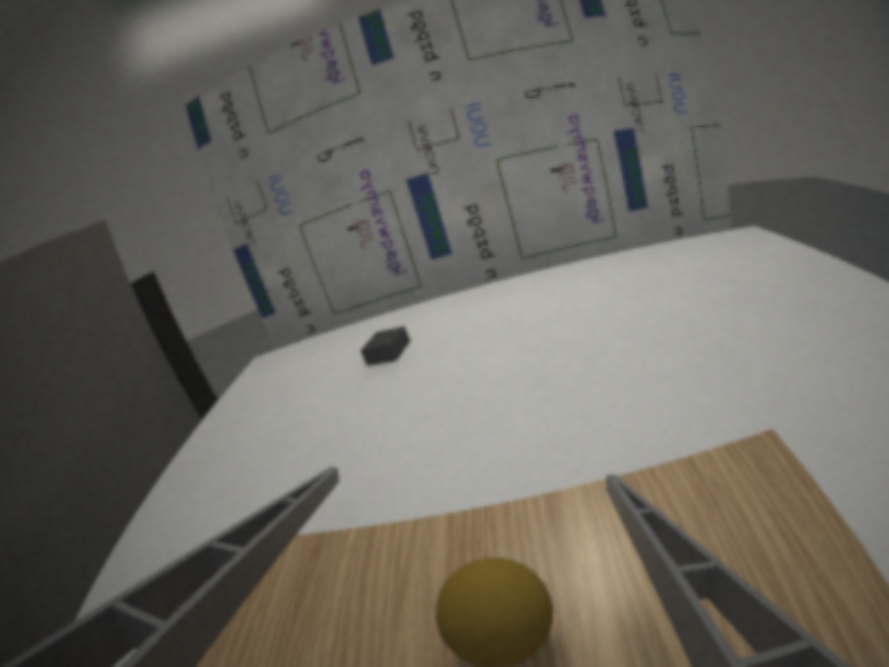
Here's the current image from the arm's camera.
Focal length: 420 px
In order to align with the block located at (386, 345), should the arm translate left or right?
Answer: Pretty sure it's left.
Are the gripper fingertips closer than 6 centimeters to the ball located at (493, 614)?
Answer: Yes
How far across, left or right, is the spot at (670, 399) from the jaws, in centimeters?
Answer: Just about 11.0 centimeters right.
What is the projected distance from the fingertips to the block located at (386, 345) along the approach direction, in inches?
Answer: 9.6 inches more.
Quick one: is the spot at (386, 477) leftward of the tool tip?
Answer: Yes
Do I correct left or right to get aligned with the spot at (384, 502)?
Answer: Going by the photo, left.
